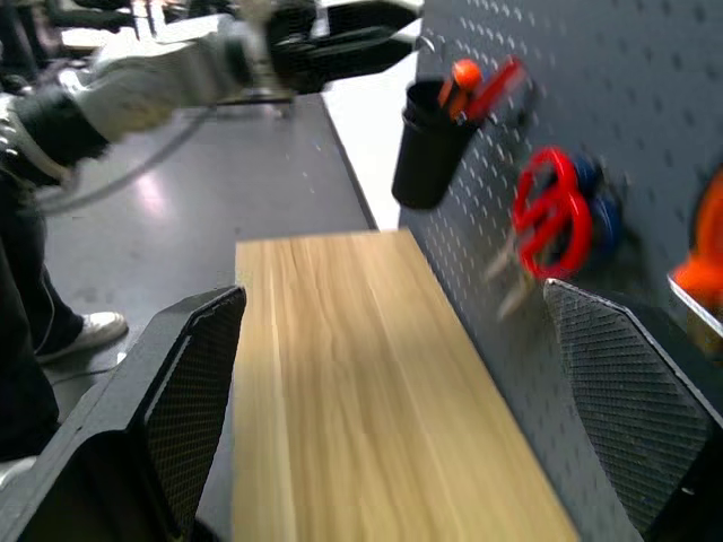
How far off is point column 406, row 281 from whoever took this picture? Report lengths in cm. Format: JSON -> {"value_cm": 65}
Give me the depth of point column 61, row 119. Report lengths in cm. Format: JSON -> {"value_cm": 34}
Give me the depth of point column 634, row 466. Report lengths in cm. Format: JSON -> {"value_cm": 7}
How far is point column 340, row 51 from point column 417, row 136? Report lengths in cm. Format: JSON -> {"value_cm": 11}
Depth to point column 296, row 363, please. Report lengths in cm. Format: JSON -> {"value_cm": 52}
